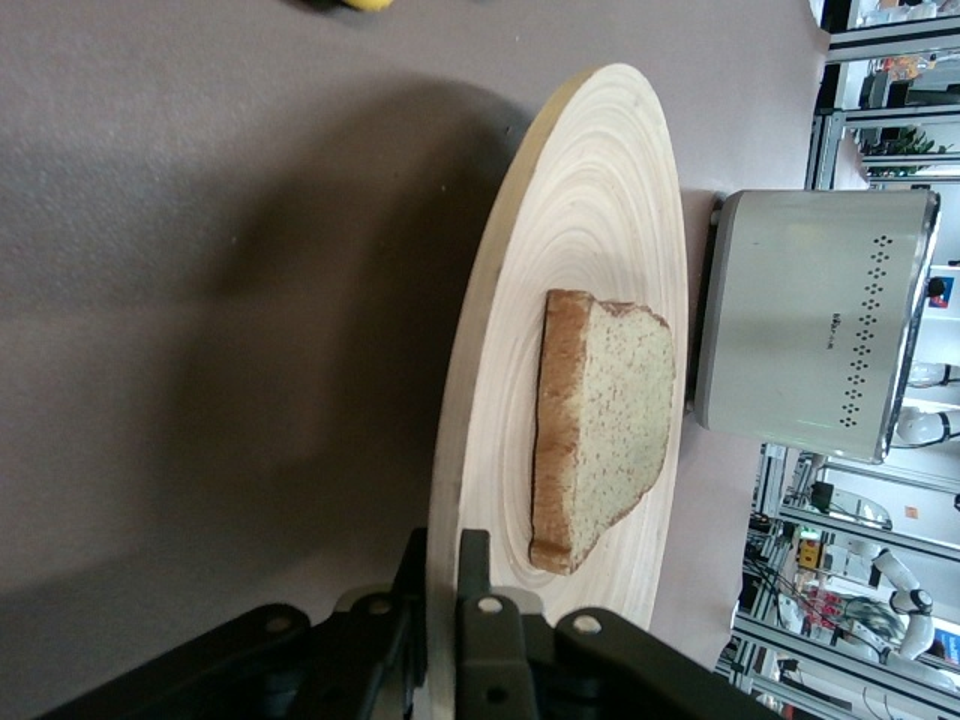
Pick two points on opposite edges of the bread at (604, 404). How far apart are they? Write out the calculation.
True span ≈ 10.6 cm
Endpoints: (593, 546), (612, 302)
Span in pixels = √((612 − 593)² + (546 − 302)²) = 245 px
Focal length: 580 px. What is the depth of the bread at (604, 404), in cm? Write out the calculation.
Depth = focal length × true span / span in pixels = 580 × 10.6 / 245 = 25.1 cm
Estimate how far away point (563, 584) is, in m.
0.263
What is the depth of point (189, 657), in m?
0.101
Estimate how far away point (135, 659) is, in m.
0.147
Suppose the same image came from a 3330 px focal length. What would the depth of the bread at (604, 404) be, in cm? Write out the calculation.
Depth = focal length × true span / span in pixels = 3330 × 10.6 / 245 = 144.1 cm
